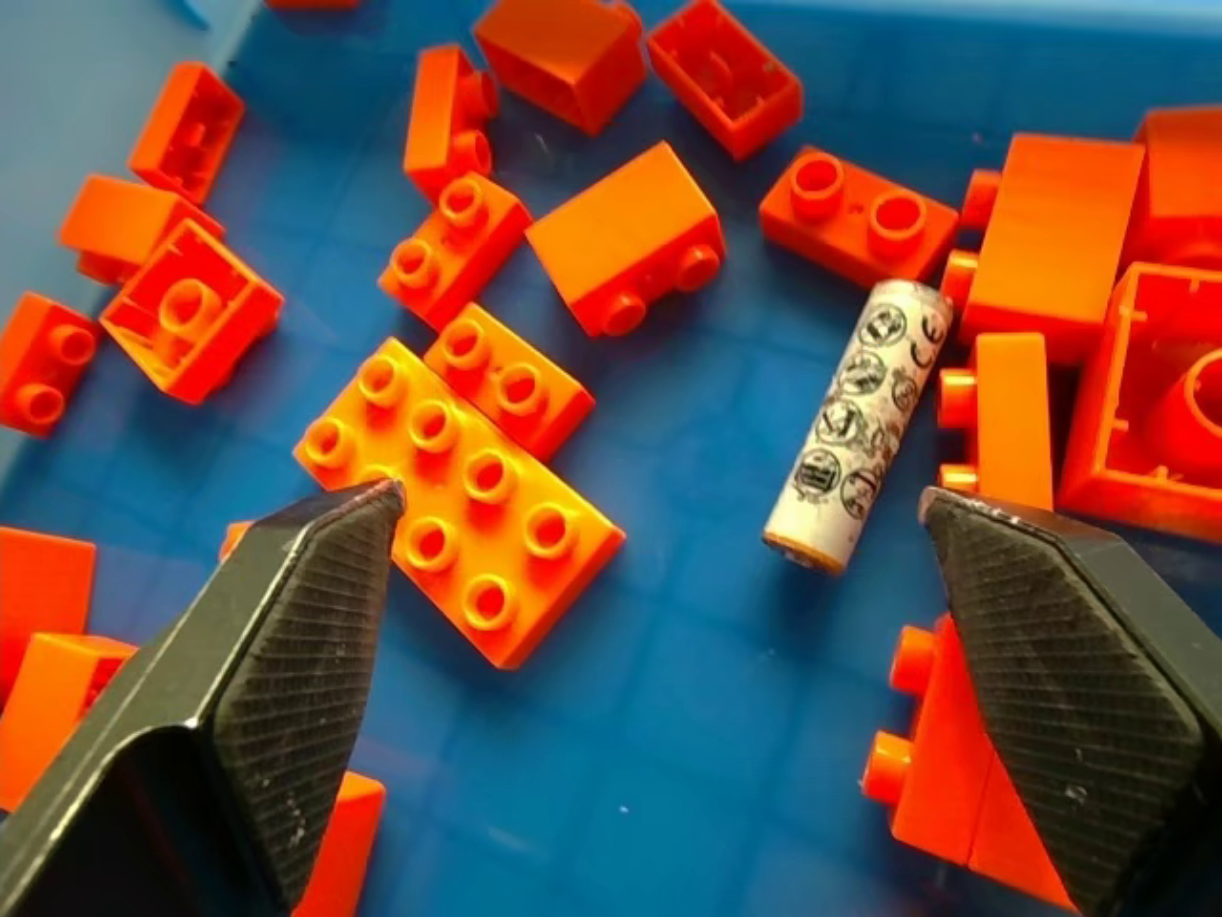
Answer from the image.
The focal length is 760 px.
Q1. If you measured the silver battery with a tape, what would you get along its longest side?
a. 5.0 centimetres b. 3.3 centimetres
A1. a. 5.0 centimetres

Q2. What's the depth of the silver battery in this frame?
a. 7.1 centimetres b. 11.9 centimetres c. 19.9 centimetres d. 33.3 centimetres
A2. b. 11.9 centimetres

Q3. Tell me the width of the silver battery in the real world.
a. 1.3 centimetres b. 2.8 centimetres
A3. a. 1.3 centimetres

